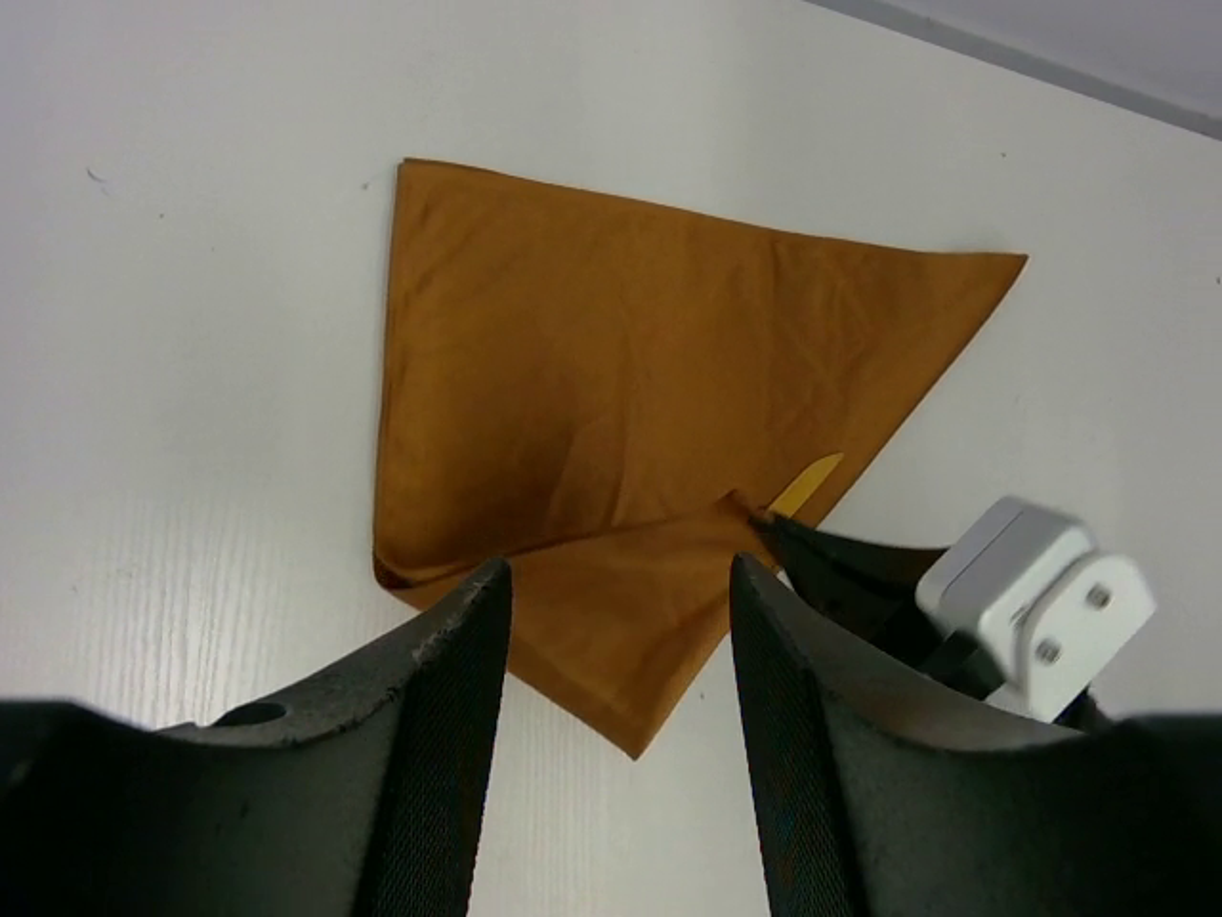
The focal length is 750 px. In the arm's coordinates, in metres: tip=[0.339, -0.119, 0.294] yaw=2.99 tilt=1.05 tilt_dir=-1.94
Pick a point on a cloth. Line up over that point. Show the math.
Cloth: pixel (617, 371)
Where the gripper would land: (435, 561)
Gap right in the picture ~ 0.107 m
Gap up in the picture ~ 0.116 m
Picture right, in the arm's axes = (cos(yaw), sin(yaw)) = (cos(2.99), sin(2.99)) = (-0.989, 0.151)
Picture up, in the arm's axes = (-sin(yaw), cos(yaw)) = (-0.151, -0.989)
Move = gap right * picture right + gap up * picture up = 0.107 * (-0.989, 0.151) + 0.116 * (-0.151, -0.989) = (-0.123, -0.099) m
New position = tip + move = (0.339, -0.119) + (-0.123, -0.099) = (0.216, -0.218) m
Distance to move = sqrt((-0.123)**2 + (-0.099)**2) = 0.158 m
Lined up to begin with (within 0.02 m)? 0.158 >= 0.02, so no
